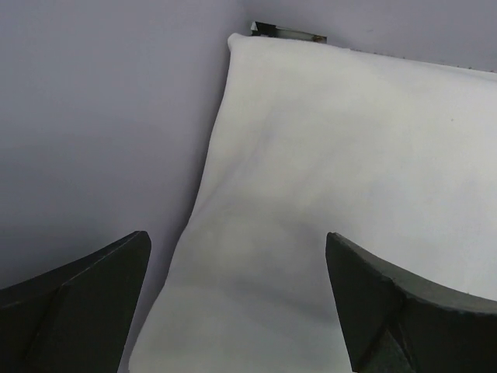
Compared with the fingertips, the cloth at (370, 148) sits off to the side by 3.3 in to the right.
Looking down the gripper's axis, the fingertips are behind the cloth by 2.7 in.
